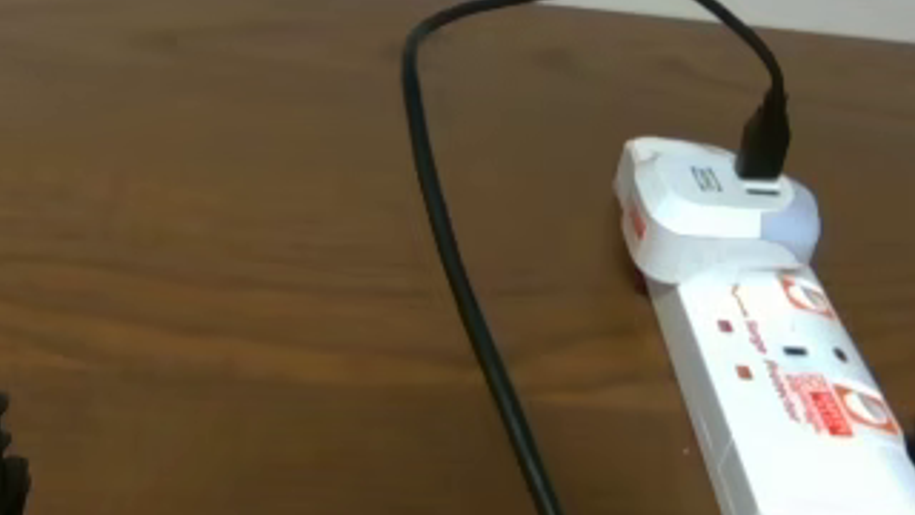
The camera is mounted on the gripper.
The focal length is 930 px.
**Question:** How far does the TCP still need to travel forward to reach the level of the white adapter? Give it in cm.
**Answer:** approx. 24.1 centimetres

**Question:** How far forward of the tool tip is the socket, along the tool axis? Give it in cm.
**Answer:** approx. 17.9 centimetres

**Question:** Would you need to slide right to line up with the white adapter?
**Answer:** yes

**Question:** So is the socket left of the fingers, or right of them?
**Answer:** right

